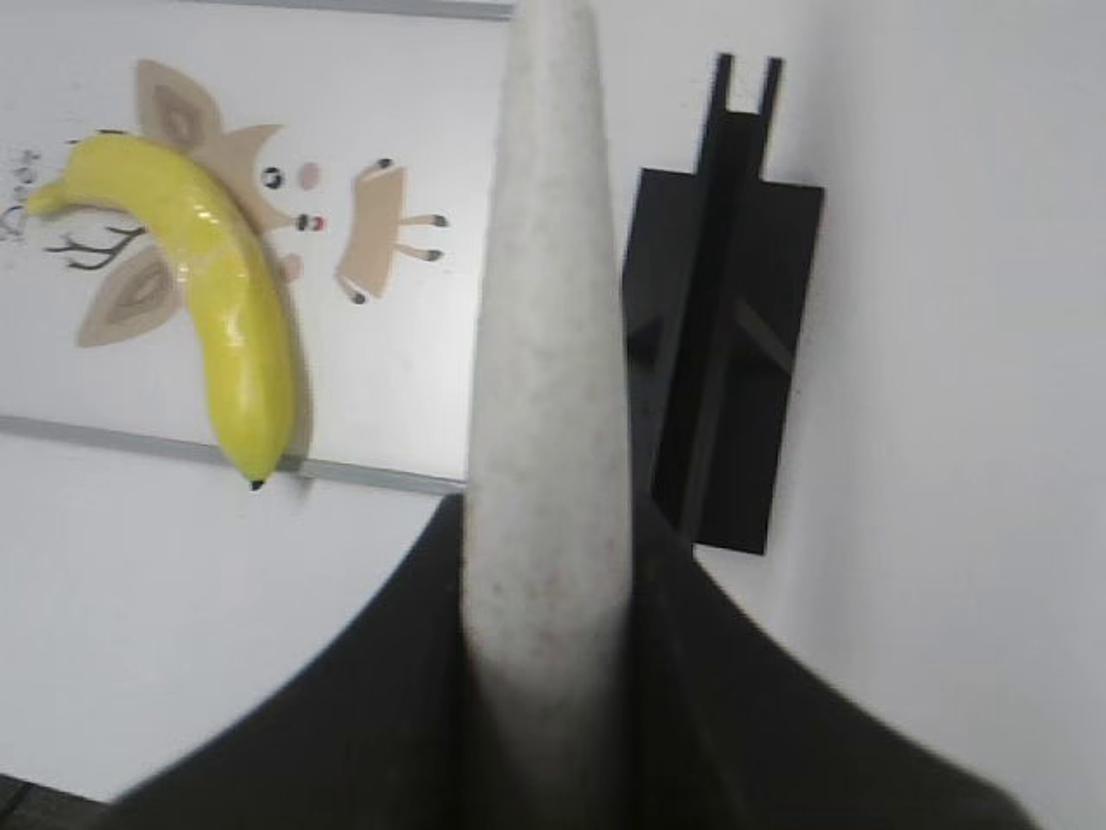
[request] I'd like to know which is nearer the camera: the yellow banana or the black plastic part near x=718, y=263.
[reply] black plastic part
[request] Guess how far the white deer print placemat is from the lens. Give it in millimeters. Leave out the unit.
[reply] 384
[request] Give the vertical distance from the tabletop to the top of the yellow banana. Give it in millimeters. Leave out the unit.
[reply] 38
